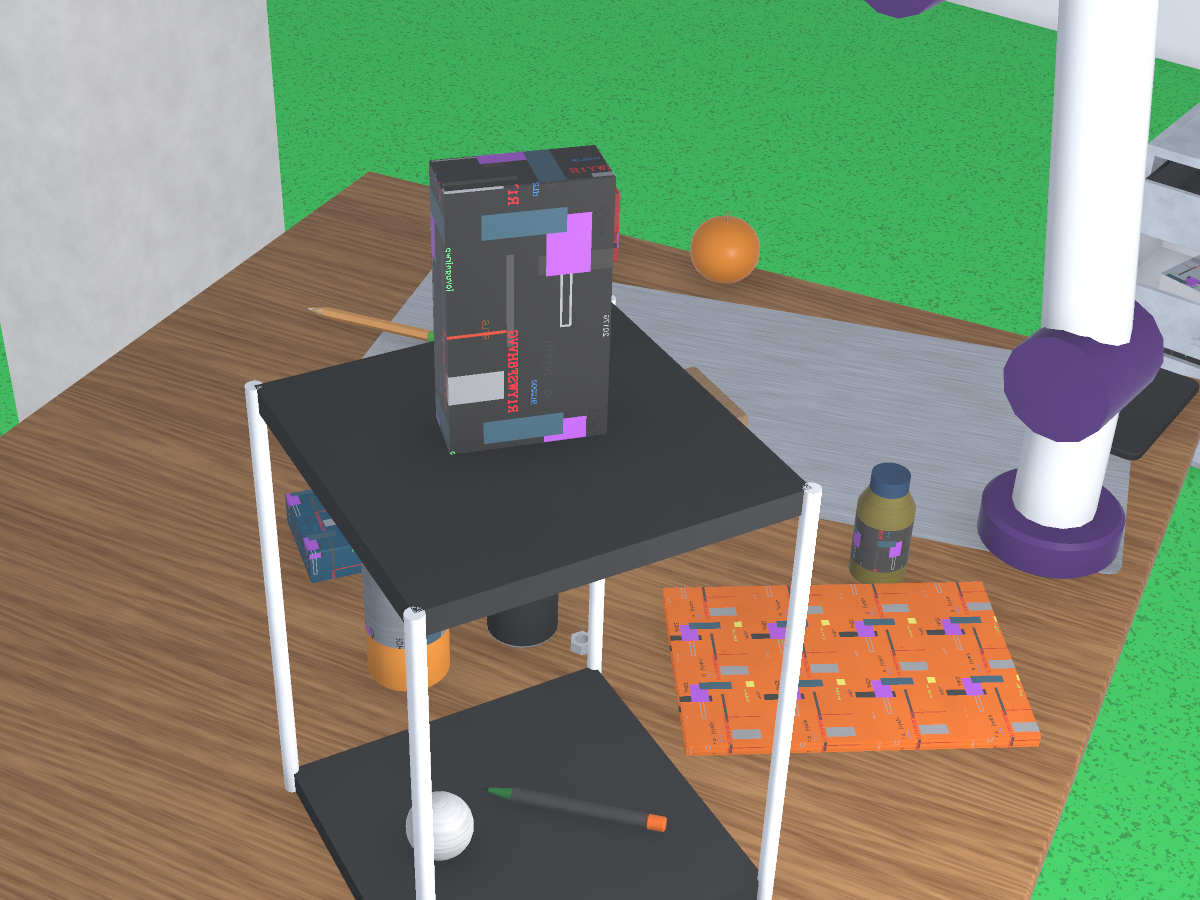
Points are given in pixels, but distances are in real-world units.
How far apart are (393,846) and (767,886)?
0.783 feet

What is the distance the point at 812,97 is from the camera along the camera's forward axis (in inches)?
172.97

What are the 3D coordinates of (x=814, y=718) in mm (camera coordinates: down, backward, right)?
(189, -1250, 151)

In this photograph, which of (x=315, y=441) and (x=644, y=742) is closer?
(x=315, y=441)

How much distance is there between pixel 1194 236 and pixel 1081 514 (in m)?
1.57

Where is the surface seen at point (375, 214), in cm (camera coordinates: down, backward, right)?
(-25.0, -188.7, -23.9)

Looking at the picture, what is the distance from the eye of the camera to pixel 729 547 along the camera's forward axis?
4.682ft

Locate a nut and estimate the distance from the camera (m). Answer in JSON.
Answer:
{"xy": [579, 642], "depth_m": 1.325}

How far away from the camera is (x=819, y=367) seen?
1654 millimetres

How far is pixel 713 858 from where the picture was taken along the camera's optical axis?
1132mm

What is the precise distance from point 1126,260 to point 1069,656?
297mm

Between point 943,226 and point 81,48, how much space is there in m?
1.96

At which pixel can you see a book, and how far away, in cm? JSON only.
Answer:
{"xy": [851, 669], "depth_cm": 129.3}

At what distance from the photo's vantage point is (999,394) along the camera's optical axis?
1624 millimetres

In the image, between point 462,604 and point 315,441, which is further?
point 315,441

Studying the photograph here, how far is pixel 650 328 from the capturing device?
5.589ft

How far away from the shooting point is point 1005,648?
4.323ft

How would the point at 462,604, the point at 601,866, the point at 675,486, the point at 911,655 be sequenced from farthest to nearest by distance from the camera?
the point at 911,655 > the point at 601,866 > the point at 675,486 > the point at 462,604

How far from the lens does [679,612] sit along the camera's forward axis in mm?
1341
